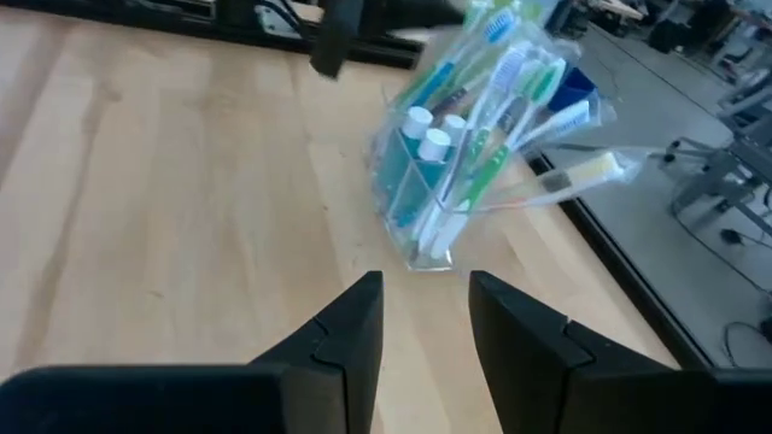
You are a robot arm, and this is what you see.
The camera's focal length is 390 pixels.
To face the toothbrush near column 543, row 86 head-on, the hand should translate 9.8 cm right and 4.7 cm up.
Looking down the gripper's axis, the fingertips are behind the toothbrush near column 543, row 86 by 19.2 cm.
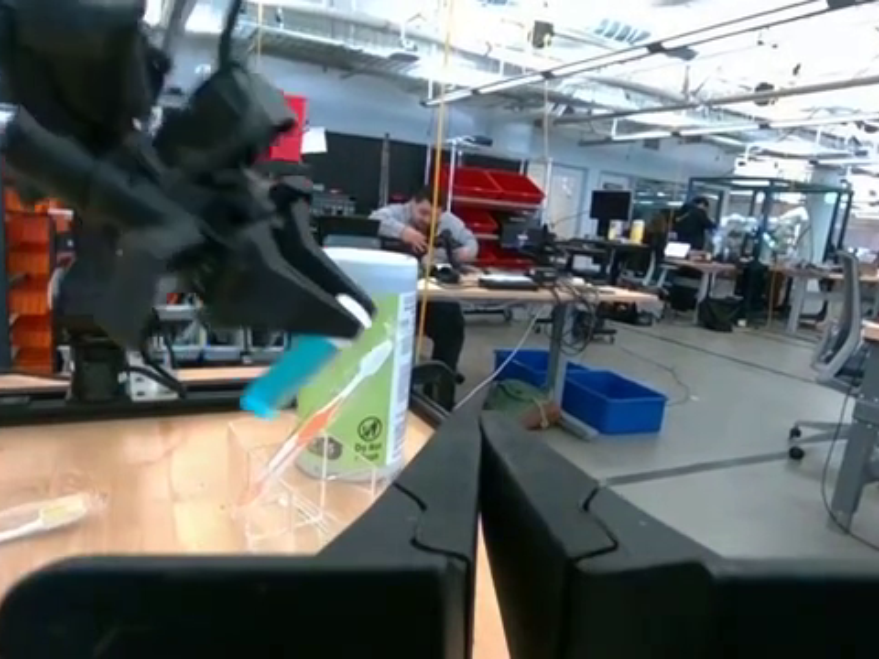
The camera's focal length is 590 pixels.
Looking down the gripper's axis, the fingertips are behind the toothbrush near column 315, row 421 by 30.9 cm.
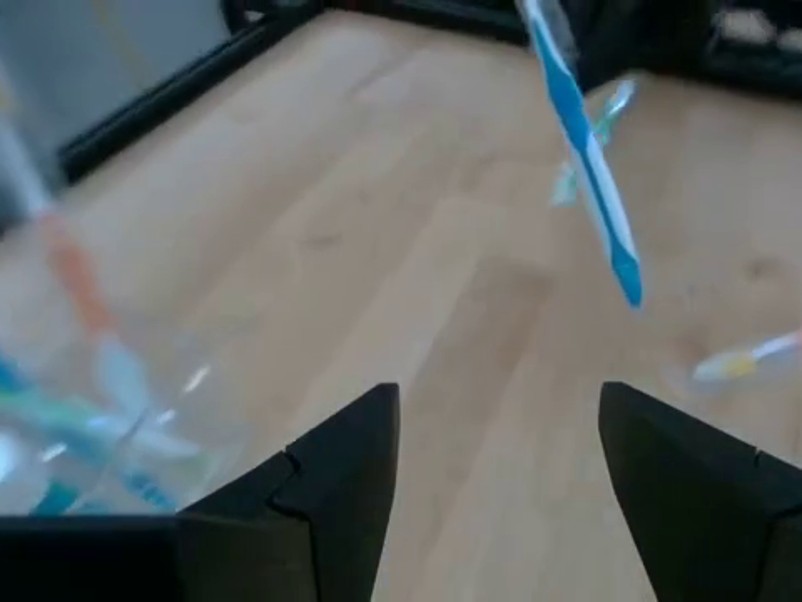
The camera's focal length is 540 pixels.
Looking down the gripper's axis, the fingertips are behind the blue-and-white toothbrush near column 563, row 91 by 15.0 cm.
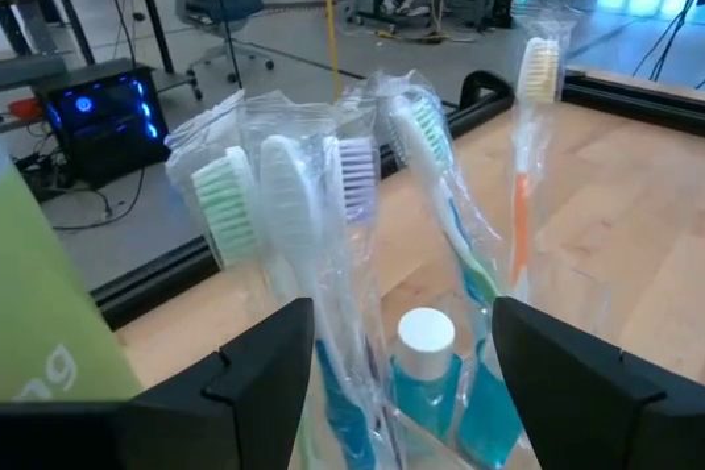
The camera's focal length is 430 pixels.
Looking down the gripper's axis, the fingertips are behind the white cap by 4.6 cm.
